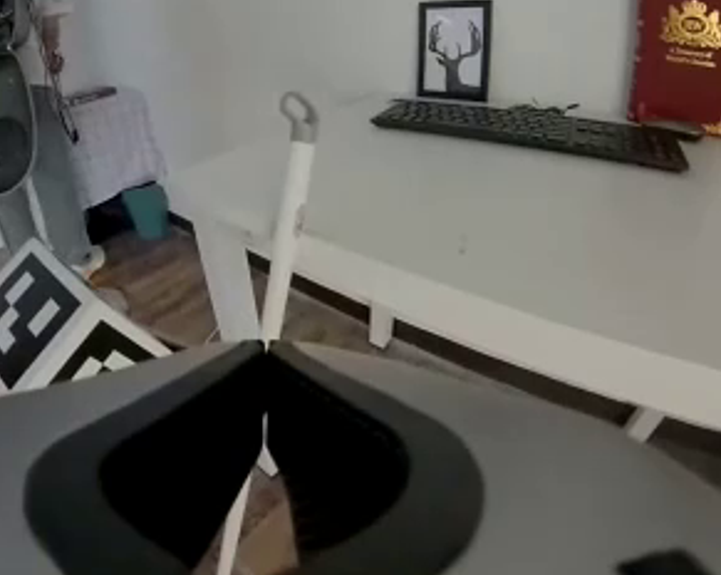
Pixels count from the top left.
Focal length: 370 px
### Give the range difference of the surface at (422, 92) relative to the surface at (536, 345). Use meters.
By about 0.481m.

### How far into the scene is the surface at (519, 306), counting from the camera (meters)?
I'd say 0.249m.

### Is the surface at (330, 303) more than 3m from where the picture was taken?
Nope

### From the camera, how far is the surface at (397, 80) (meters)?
I'd estimate 0.762m.

